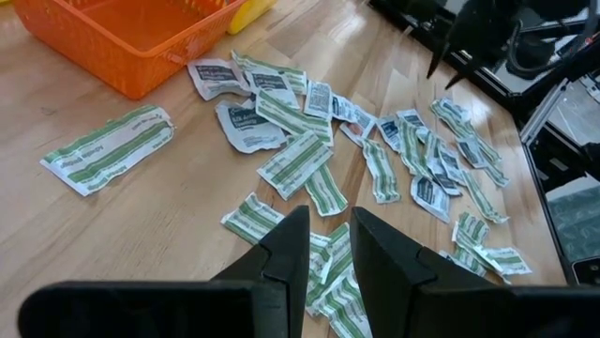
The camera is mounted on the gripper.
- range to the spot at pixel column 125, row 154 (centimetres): 20.7
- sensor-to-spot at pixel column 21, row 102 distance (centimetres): 19.3
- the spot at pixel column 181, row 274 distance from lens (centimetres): 18.3
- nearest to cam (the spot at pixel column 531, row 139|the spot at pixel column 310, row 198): spot at pixel column 310, row 198
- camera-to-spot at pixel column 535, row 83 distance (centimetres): 65.7
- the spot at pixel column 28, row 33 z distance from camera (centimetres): 22.2
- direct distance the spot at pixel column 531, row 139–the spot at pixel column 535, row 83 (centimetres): 13.0
